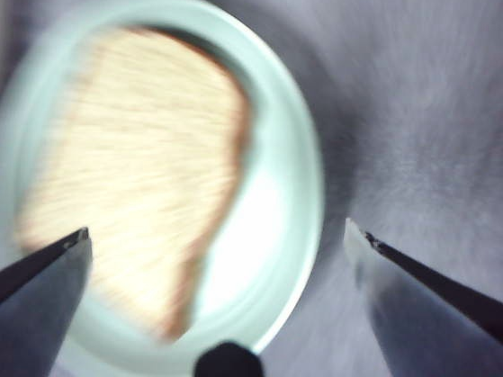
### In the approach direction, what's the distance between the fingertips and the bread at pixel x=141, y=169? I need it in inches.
3.3 in

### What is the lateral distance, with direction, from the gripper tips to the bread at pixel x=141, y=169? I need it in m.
left: 0.042 m

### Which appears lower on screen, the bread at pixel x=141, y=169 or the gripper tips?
the gripper tips

